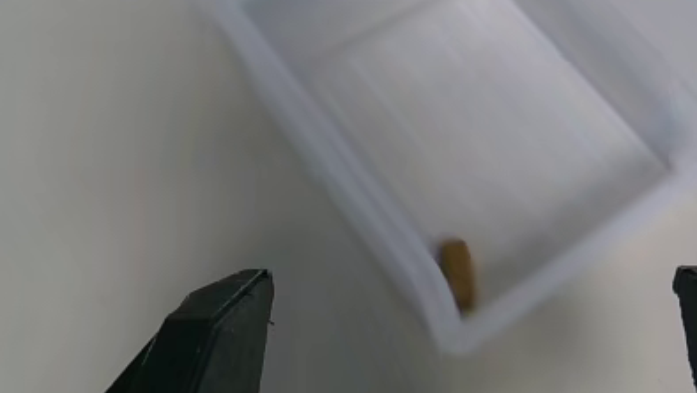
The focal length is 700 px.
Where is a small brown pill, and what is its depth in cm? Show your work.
Position in the image: (457, 262)
Endpoints: (447, 239), (473, 309)
Apparent span = sqrt((473 - 447)**2 + (309 - 239)**2) = 75 px
Actual span ~ 2.0 cm
Depth = focal length * actual span / apparent span = 700 * 2.0 / 75 = 18.7 cm
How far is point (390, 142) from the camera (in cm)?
20.0
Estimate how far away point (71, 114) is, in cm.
19.8
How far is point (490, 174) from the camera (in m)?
0.199
